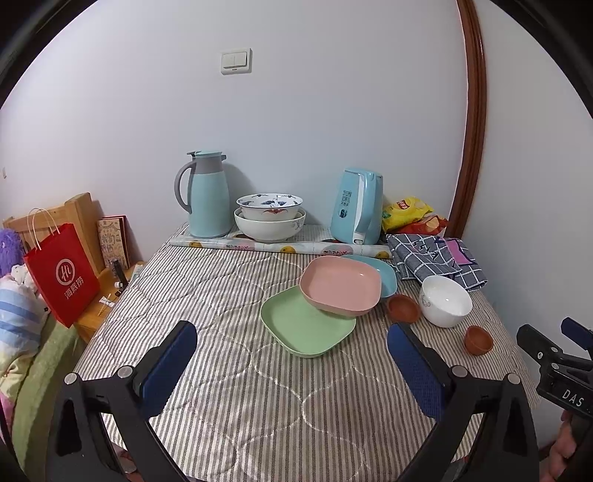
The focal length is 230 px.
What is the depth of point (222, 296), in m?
0.43
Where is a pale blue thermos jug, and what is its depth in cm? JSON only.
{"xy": [208, 203], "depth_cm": 56.9}
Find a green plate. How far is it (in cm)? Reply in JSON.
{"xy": [305, 330], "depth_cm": 36.9}
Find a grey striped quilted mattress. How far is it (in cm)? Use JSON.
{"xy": [250, 410], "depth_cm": 24.6}
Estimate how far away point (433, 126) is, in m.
0.56
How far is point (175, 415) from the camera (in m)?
0.22
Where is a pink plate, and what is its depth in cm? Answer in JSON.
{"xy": [338, 285], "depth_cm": 42.5}
